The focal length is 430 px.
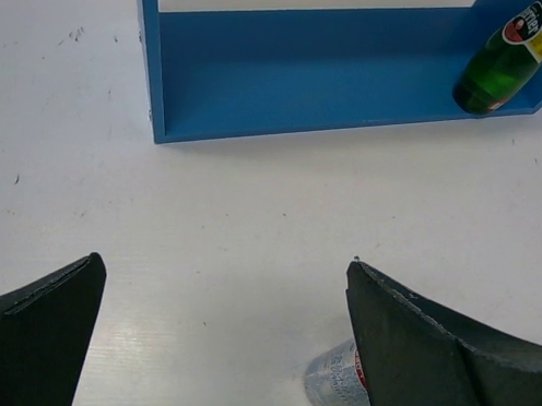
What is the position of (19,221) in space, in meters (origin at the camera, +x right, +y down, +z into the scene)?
(-0.246, 0.017, 0.398)

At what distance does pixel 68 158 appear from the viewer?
0.440 m

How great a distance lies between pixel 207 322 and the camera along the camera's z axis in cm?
38.9

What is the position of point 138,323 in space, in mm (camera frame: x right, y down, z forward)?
(-121, 110, 376)

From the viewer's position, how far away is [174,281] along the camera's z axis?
401 millimetres

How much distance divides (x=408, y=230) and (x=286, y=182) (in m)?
0.143

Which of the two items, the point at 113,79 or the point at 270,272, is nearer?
the point at 270,272

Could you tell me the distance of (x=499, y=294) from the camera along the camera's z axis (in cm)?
46.5

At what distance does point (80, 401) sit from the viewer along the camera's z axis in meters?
0.337

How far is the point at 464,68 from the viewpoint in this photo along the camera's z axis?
24.10 inches

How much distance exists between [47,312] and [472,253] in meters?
0.471

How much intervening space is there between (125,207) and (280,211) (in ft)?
0.531

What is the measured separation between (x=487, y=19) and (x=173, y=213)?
547 mm

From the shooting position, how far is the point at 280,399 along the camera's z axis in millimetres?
370

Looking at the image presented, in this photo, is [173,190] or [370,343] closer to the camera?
[370,343]

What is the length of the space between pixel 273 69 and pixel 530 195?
35.0 cm

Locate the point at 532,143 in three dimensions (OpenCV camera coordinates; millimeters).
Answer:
(341, -77, 583)

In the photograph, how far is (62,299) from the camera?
112mm

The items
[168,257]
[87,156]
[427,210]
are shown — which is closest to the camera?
[168,257]

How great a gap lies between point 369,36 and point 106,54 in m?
0.354

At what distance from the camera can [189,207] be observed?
441 millimetres

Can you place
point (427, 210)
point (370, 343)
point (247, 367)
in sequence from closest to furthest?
point (370, 343) < point (247, 367) < point (427, 210)

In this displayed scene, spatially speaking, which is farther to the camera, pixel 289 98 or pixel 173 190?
pixel 289 98
